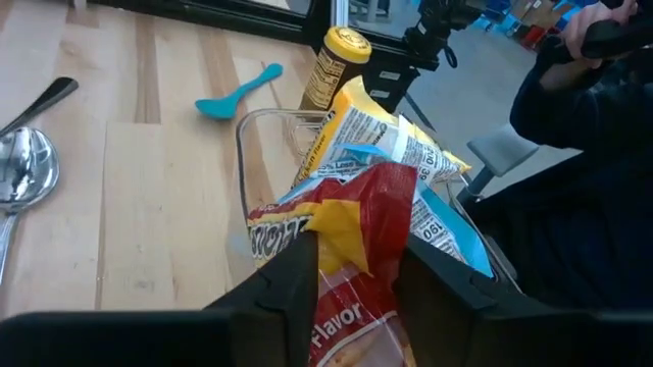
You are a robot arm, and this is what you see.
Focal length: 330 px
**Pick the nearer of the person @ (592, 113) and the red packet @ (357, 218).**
The red packet

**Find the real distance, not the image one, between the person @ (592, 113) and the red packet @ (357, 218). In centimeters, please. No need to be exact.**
71 centimeters

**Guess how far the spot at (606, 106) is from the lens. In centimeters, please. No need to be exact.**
59 centimeters

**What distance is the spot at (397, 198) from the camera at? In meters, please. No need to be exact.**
0.09 meters

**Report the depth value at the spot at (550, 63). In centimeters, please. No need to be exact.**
55 centimeters

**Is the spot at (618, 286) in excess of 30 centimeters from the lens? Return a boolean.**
True

